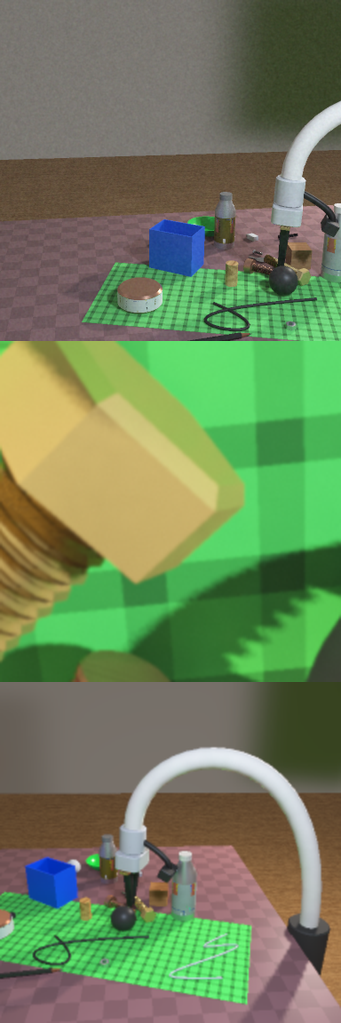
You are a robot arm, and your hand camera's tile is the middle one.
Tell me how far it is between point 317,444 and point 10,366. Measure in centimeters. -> Looks like 4.9 cm.
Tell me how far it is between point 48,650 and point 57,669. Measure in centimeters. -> Looks like 0.4 cm.
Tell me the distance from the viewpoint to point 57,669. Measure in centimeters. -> That's 14.1 cm.
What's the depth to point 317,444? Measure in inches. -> Close to 5.1 in.
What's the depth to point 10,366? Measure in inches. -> Depth: 4.0 in.
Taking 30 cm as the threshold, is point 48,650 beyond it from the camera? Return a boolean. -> False
